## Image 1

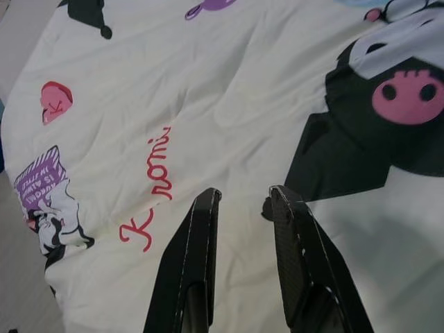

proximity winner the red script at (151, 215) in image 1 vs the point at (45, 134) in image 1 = the red script at (151, 215) in image 1
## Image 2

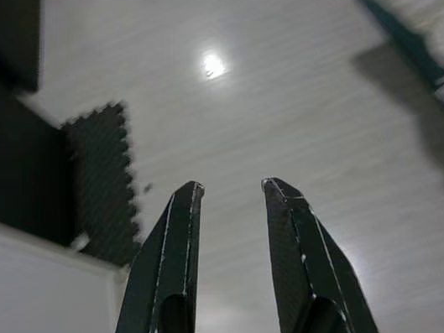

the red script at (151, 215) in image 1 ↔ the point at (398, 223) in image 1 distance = 7.6in
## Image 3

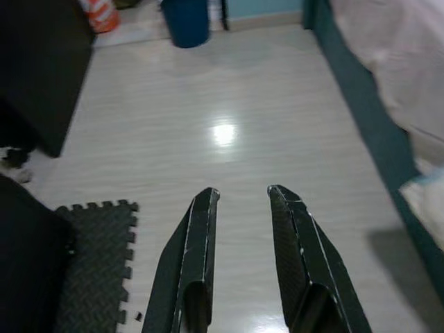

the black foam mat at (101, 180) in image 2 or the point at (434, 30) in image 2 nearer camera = the point at (434, 30) in image 2
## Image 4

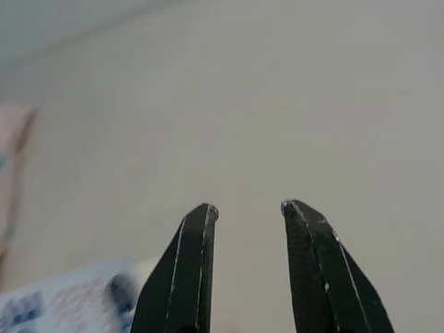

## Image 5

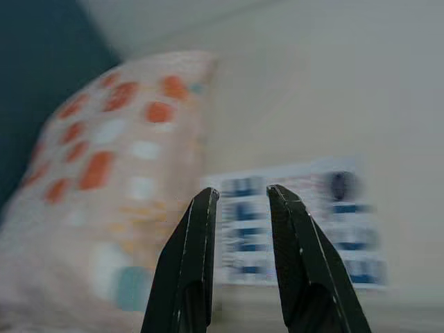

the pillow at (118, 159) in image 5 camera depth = 16.2in
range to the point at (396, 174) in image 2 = 32.2in
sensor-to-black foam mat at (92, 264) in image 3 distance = 30.1in
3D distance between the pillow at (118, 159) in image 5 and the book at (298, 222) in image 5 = 14.7in
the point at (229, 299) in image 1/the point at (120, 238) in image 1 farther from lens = the point at (120, 238) in image 1
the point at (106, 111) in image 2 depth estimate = 42.7in
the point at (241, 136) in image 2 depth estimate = 36.5in
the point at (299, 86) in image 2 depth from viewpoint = 37.7in
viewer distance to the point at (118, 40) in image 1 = 15.4in
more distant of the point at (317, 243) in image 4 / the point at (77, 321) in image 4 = the point at (77, 321) in image 4
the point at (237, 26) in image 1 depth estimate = 11.4in
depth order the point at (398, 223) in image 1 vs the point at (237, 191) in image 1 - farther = the point at (237, 191) in image 1
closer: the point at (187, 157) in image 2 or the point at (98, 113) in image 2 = the point at (187, 157) in image 2
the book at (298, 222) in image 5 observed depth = 3.3in
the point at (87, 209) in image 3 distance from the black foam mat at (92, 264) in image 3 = 7.0in
